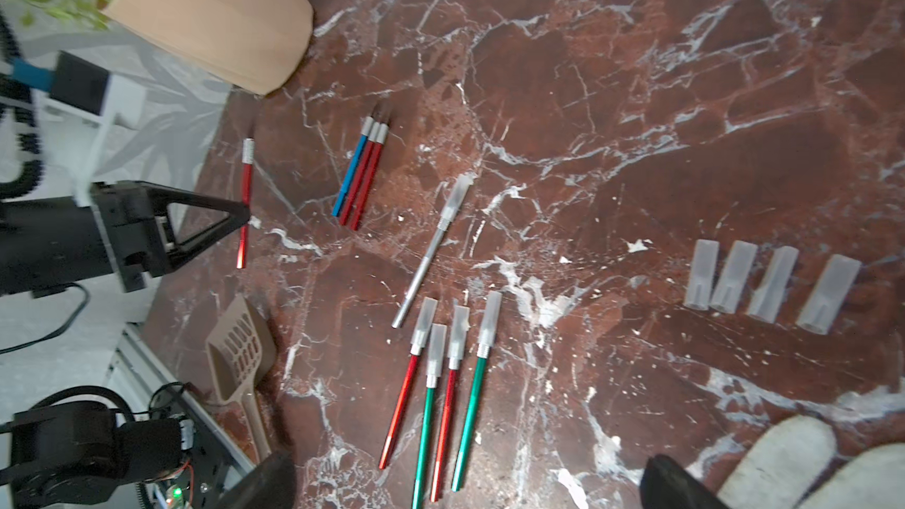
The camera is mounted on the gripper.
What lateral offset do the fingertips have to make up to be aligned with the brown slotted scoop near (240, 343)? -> Left by 0.279 m
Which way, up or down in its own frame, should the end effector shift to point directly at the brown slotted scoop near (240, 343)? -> Down
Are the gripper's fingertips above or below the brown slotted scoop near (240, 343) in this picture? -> Below
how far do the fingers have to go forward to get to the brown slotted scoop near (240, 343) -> About 0.286 m
